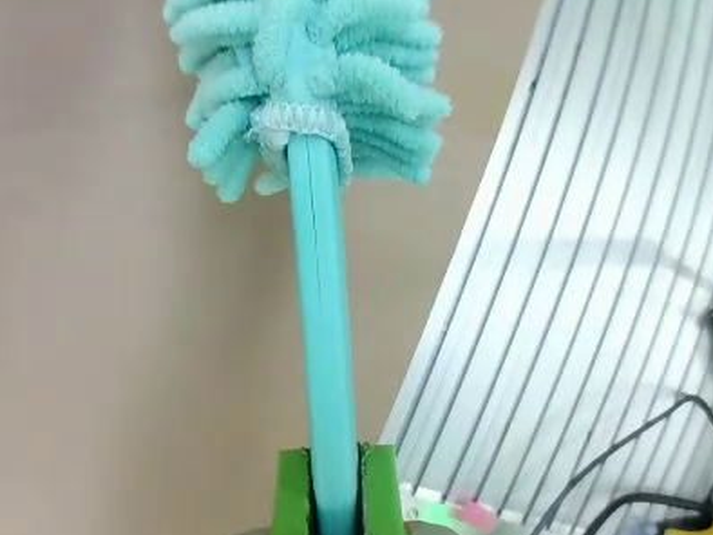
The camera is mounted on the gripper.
Q: Give me the range from the camera to the spot at pixel <598, 532>.
1. 34 cm
2. 96 cm
3. 58 cm
A: 3
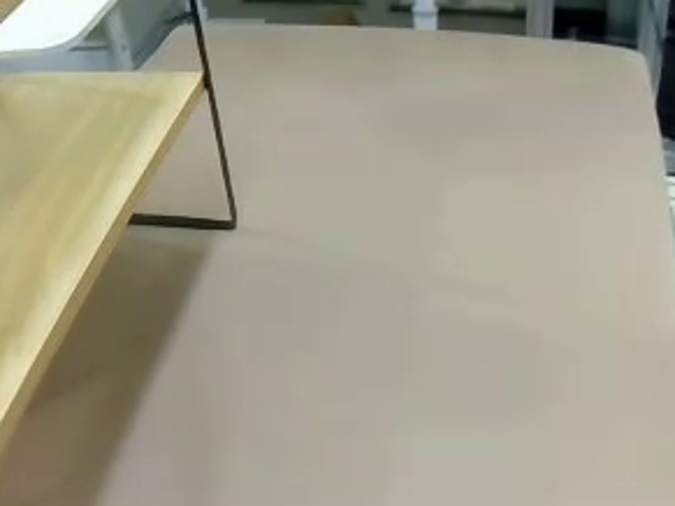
Q: Give me the range from the camera to the spot at pixel <240, 256>.
1. 148 cm
2. 298 cm
3. 602 cm
4. 73 cm
A: 4
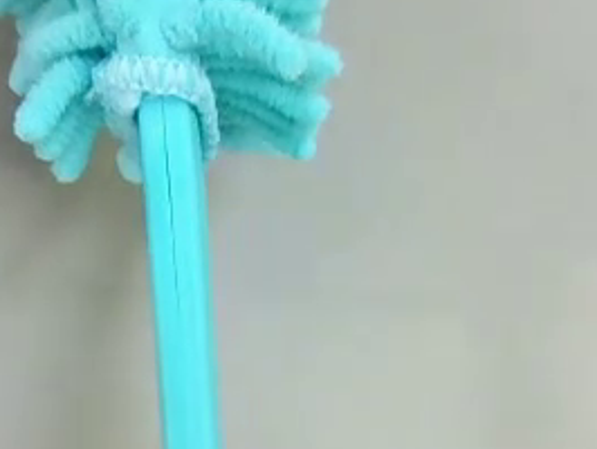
Q: Give me the range from the camera to the spot at pixel <550, 99>.
1. 68 cm
2. 23 cm
3. 33 cm
4. 47 cm
A: 3
